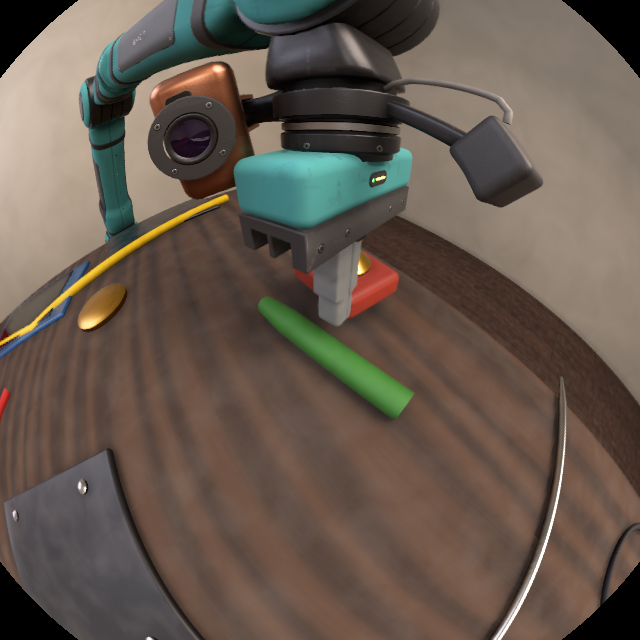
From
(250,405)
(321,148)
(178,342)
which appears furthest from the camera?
(178,342)

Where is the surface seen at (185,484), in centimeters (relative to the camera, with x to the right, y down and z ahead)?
(-10.9, 13.4, 14.3)

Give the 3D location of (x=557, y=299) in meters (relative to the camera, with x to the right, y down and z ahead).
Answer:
(1.853, -0.160, 1.231)

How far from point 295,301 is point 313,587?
28.8 cm

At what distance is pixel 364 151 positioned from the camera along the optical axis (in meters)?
0.09

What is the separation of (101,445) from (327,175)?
0.30 m

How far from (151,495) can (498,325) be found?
1660 mm

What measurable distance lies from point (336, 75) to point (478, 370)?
10.67 inches

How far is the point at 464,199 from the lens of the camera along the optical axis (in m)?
1.59

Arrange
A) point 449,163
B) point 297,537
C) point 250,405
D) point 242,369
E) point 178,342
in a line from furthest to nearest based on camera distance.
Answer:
point 449,163 → point 178,342 → point 242,369 → point 250,405 → point 297,537

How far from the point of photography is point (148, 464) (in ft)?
0.49

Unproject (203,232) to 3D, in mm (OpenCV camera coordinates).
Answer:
(-243, -183, 442)

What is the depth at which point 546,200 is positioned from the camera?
1010 millimetres

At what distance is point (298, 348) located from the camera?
24.2cm

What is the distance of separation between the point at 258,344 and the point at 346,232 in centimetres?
16.9

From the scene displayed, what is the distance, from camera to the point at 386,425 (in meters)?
0.18

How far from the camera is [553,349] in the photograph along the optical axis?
1061mm

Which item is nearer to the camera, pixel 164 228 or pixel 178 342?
pixel 178 342

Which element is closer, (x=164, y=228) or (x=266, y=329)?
(x=266, y=329)

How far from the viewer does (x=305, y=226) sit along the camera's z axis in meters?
0.09

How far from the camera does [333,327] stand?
0.26 meters

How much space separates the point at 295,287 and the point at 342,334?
9.6 cm

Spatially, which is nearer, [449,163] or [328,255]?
[328,255]
